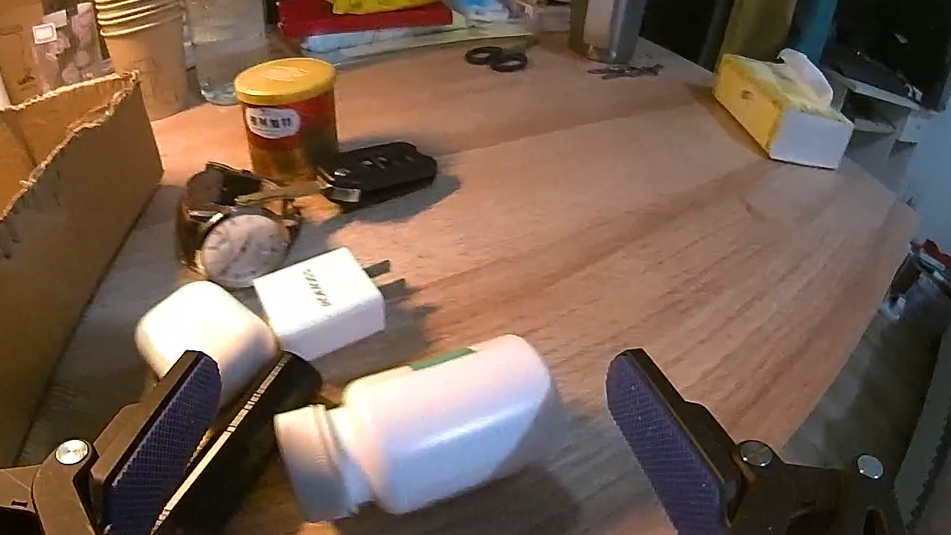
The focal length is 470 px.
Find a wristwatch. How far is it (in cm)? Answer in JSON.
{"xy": [241, 231], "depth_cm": 18.5}
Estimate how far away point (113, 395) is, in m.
0.151
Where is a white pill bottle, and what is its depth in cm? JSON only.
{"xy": [428, 431], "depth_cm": 11.0}
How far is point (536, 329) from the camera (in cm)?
18.6
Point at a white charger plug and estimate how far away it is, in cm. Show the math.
Location: (321, 304)
Edges: (270, 325), (374, 283)
Apparent span = √((374 - 270)² + (325 - 283)²) = 112 px
Real span ≈ 4.2 cm
Depth = focal length · real span / apparent span = 470 · 4.2 / 112 = 17.6 cm
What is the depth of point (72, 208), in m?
0.165
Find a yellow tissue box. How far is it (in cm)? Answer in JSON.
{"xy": [781, 109], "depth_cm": 27.7}
